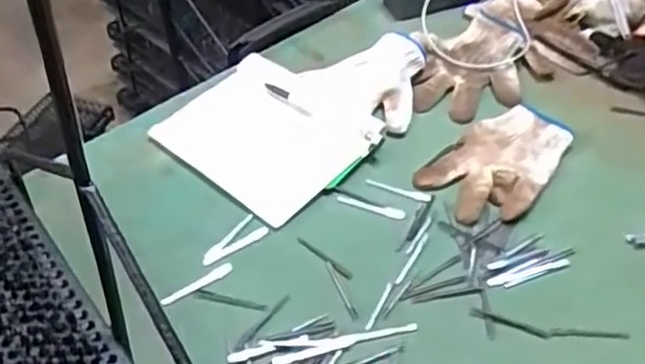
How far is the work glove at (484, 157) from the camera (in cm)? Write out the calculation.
Edges: (457, 220), (568, 128)
Actual size: about 15.1 cm
Apparent size = sqrt((568 - 457)^2 + (220 - 128)^2) = 144 px
Focal length: about 680 px
Depth = focal length * actual size / apparent size = 680 * 15.1 / 144 = 71.3 cm
